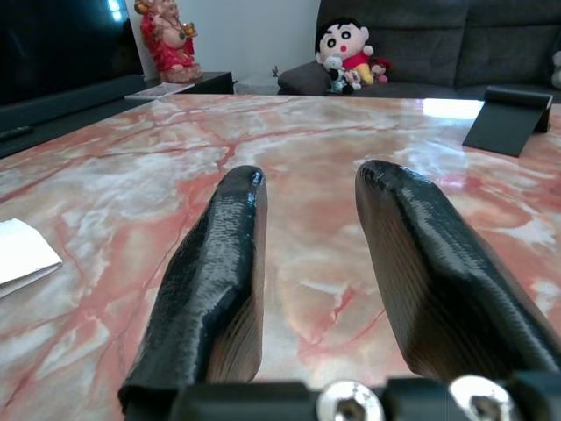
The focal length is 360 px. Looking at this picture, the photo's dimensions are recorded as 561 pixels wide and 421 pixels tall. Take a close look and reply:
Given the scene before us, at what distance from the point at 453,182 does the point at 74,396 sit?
0.356m

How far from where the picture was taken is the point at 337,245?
0.281 metres

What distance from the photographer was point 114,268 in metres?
0.280

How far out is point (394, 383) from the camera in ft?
0.177

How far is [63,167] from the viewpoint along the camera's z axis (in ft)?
1.577

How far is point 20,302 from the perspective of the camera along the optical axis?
0.254 meters

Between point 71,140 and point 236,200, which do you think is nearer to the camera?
point 236,200

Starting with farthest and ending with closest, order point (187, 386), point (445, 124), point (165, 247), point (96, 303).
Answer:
point (445, 124) > point (165, 247) > point (96, 303) > point (187, 386)

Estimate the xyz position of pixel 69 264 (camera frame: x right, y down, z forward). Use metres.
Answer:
(-0.170, 0.048, 0.289)

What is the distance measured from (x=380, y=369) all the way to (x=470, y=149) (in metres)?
0.336

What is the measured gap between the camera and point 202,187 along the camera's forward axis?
391mm

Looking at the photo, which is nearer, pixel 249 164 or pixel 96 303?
pixel 96 303

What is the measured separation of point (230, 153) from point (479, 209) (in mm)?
301

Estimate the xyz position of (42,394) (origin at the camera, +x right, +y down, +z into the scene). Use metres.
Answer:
(-0.127, 0.101, 0.191)

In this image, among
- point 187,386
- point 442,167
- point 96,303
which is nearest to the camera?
point 187,386

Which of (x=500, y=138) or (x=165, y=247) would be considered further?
(x=500, y=138)

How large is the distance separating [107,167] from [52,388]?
0.328 m

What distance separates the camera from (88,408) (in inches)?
7.16

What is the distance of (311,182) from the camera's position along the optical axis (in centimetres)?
38.1

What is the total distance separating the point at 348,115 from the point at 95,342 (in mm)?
487

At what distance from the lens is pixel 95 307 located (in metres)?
0.245

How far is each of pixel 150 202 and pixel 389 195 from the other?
335 millimetres

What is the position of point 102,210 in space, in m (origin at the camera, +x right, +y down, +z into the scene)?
(-0.181, 0.005, 0.363)
